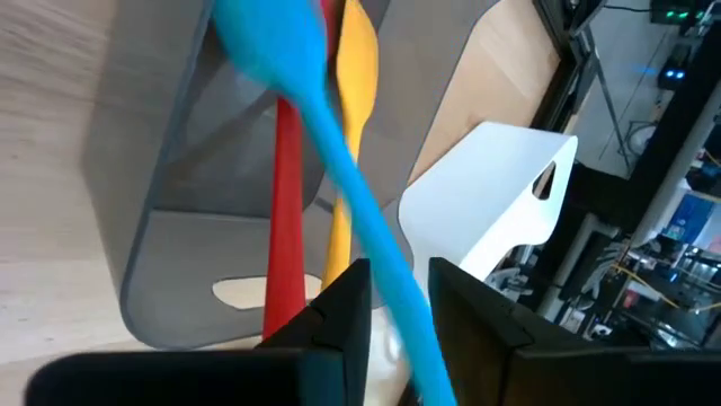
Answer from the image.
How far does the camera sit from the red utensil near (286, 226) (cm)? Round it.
approximately 13 cm
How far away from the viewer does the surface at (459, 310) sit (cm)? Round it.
approximately 8 cm
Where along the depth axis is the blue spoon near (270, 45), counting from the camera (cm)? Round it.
approximately 13 cm
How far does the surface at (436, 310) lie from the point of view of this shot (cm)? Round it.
approximately 10 cm
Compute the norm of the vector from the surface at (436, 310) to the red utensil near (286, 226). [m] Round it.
approximately 0.06 m
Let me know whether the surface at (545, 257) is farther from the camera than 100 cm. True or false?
false
